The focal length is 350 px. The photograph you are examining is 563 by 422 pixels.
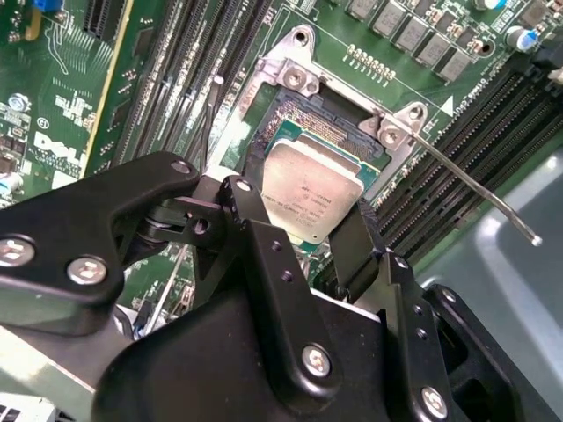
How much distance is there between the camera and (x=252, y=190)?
0.12m

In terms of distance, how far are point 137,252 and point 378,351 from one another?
2.74 inches

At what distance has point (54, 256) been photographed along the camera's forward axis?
60 millimetres

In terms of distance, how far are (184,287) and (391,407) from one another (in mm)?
160

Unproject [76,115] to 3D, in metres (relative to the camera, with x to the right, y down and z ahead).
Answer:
(-0.090, -0.041, 0.152)

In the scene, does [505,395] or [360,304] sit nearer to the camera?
[505,395]

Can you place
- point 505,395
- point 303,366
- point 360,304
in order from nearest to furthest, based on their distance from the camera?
point 303,366 → point 505,395 → point 360,304

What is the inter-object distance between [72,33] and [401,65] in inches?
5.06

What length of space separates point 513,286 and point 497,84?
82 mm

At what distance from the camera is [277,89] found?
0.464 feet

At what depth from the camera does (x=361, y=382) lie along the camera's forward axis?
0.237 feet

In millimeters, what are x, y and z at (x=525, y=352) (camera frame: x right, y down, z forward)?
(90, 53, 127)

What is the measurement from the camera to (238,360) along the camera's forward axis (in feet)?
0.21

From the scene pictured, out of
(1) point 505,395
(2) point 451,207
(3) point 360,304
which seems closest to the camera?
(1) point 505,395

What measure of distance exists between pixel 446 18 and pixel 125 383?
0.476 feet

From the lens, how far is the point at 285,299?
72mm

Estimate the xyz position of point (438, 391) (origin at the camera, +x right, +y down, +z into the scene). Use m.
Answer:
(0.033, 0.038, 0.071)

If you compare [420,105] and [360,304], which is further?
[420,105]

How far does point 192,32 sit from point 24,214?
9.5 cm

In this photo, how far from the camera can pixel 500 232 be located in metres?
0.16

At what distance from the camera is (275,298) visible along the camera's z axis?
71 millimetres

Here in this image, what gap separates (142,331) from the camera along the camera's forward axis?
8.17 inches
